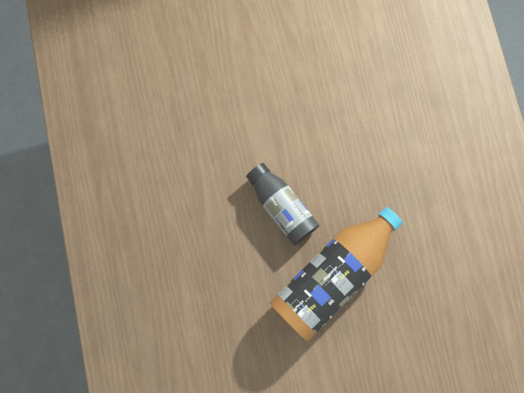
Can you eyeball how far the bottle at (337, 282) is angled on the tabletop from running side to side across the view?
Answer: 45°
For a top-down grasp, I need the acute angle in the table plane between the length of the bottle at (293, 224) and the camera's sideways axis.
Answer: 52°
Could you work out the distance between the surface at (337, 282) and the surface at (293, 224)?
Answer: 9.5 cm
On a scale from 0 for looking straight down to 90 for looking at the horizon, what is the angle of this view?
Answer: 11°
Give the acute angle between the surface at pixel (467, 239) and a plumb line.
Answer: 90°
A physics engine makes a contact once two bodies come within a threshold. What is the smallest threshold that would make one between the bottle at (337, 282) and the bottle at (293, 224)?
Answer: 2.6 cm
